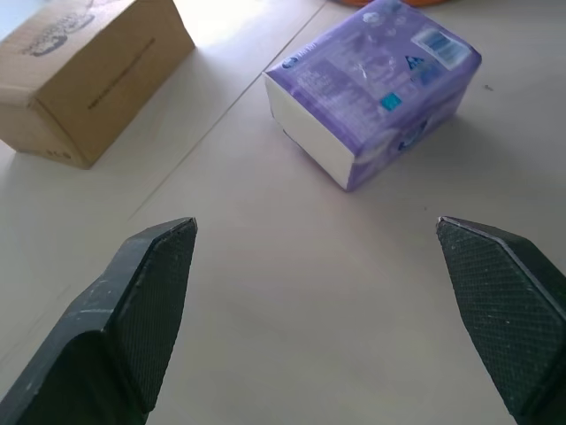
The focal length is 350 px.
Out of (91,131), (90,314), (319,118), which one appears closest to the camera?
(90,314)

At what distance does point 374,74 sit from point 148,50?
0.225 metres

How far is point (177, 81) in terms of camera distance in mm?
349

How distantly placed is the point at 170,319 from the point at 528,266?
0.075 meters

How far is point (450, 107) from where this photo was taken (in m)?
0.229

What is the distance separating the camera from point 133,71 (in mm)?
314

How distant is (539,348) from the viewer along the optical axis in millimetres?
61

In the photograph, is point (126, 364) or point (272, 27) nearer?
point (126, 364)

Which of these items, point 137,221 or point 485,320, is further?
point 137,221

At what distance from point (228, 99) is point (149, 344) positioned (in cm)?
28.1

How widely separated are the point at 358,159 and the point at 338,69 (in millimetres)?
63

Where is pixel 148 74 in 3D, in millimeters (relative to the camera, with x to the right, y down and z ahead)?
(-128, -133, 330)

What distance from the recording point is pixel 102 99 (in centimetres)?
29.4

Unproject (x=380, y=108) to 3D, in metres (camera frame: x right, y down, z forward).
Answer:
(0.054, -0.059, 0.194)

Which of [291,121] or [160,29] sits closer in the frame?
[291,121]

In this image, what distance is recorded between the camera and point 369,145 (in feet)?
0.616

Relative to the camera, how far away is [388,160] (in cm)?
22.8

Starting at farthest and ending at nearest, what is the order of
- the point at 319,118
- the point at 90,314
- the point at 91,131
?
1. the point at 91,131
2. the point at 319,118
3. the point at 90,314

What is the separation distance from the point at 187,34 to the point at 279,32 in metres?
0.096

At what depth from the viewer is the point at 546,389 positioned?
6.1cm

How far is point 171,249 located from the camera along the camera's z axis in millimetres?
80

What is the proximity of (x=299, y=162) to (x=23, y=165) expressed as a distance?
10.30 inches

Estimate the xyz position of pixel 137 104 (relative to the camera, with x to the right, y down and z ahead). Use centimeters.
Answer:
(-13.8, -10.4, 32.9)
